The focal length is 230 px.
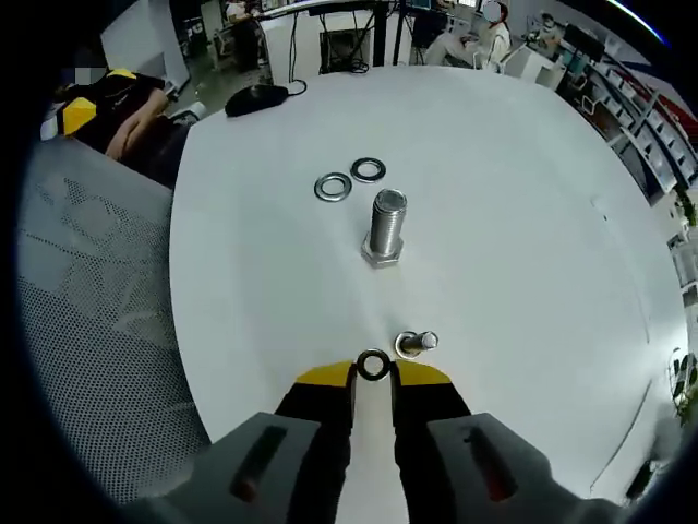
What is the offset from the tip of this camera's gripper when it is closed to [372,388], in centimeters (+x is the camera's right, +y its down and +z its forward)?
(-0.5, 3.1, 1.3)

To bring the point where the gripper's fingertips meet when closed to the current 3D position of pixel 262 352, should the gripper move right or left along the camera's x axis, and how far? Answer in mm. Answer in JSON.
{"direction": "left", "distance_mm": 85}

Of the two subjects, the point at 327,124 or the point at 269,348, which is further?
the point at 327,124

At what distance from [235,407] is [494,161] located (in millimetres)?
370

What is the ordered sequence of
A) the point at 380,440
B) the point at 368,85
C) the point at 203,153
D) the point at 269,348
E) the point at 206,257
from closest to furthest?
the point at 380,440 → the point at 269,348 → the point at 206,257 → the point at 203,153 → the point at 368,85

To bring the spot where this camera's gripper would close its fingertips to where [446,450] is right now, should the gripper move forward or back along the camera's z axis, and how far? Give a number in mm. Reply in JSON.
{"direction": "back", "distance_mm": 86}

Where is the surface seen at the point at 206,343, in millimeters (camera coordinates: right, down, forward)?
(-127, 67, 147)

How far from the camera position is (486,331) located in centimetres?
15.6

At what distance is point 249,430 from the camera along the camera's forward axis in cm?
4.6

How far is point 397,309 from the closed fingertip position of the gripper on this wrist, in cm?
4.3

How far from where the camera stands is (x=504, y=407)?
0.129 meters

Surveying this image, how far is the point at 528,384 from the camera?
0.135 meters

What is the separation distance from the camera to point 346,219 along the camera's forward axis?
0.635 feet

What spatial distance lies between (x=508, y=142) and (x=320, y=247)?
31.2 cm

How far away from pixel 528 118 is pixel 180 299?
626 mm

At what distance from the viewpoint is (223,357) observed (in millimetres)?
144

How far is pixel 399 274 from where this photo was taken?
17.4 cm

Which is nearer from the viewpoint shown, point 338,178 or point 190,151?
point 338,178

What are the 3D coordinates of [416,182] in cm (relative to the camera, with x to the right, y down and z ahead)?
(5.2, -7.7, 21.3)

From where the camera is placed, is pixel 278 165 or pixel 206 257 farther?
pixel 278 165

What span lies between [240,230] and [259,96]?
9.63 inches

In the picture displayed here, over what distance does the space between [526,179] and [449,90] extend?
0.242 meters

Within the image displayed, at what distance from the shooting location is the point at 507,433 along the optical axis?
0.047m

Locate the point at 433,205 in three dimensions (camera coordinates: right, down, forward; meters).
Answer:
(0.066, -0.051, 0.202)

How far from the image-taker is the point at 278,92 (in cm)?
27.3

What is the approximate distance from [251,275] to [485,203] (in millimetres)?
229

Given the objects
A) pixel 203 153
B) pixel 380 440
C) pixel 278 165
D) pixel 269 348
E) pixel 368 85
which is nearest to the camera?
pixel 380 440
